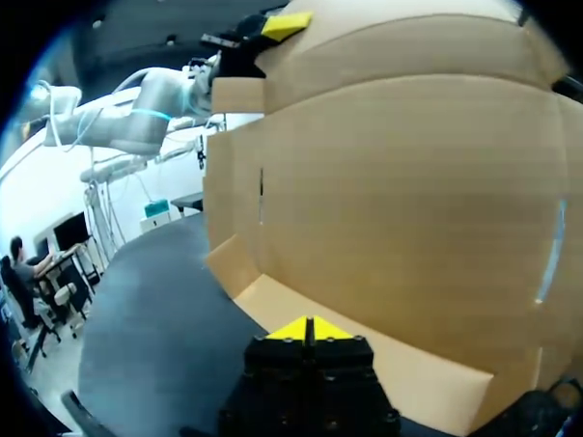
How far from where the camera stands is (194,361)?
95 mm

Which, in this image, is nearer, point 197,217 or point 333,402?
point 333,402

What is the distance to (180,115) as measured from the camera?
0.34m

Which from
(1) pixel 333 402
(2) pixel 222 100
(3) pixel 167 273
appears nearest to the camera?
(1) pixel 333 402

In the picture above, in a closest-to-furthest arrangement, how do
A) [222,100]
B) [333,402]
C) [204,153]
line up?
[333,402] → [222,100] → [204,153]

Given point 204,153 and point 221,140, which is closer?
point 221,140

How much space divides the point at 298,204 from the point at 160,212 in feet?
8.96

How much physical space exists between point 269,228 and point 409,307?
10.7 cm

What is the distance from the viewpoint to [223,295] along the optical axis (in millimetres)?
168

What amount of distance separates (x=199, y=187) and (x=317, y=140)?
2990mm

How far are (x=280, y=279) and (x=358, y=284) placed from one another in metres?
0.07

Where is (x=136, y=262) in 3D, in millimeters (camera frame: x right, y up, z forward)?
(-281, -69, 278)

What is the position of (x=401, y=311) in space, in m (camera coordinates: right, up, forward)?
(0.053, -0.044, 0.081)

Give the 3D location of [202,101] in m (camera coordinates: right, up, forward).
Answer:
(-0.161, 0.211, 0.292)

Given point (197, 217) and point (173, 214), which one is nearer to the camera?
point (197, 217)

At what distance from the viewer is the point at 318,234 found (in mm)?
115

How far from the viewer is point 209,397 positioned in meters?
0.07

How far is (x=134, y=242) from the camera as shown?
43.0 cm

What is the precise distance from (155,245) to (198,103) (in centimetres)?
29.7

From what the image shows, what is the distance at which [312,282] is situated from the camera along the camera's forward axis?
128 millimetres

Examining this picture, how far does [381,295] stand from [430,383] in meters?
0.06

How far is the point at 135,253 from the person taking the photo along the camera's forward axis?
336 millimetres

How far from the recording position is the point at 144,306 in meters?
0.15
